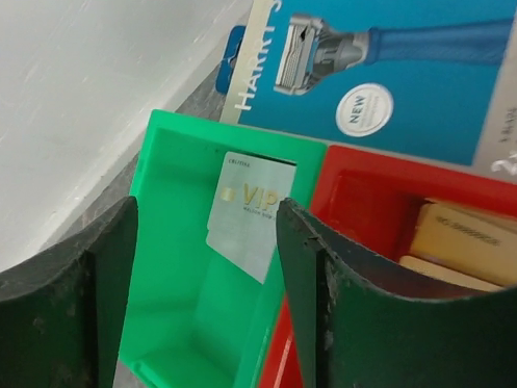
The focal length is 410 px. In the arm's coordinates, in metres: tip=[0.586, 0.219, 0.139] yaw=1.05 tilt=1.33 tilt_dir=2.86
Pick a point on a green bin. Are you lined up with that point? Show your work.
Green bin: at (200, 317)
Going straight down, the gripper lands at: (328, 235)
Error right in the picture ~ -0.117 m
Error up in the picture ~ -0.041 m
Picture right, in the arm's axes = (cos(yaw), sin(yaw)) = (cos(1.05), sin(1.05)) = (0.498, 0.867)
Picture up, in the arm's axes = (-sin(yaw), cos(yaw)) = (-0.867, 0.498)
Move = error right * picture right + error up * picture up = -0.117 * (0.498, 0.867) + (-0.041) * (-0.867, 0.498) = (-0.023, -0.122) m
New position = tip + move = (0.586, 0.219) + (-0.023, -0.122) = (0.563, 0.097) m
Distance to move = sqrt((-0.023)**2 + (-0.122)**2) = 0.124 m
Lined up (within 0.02 m)? 0.124 >= 0.02, so no
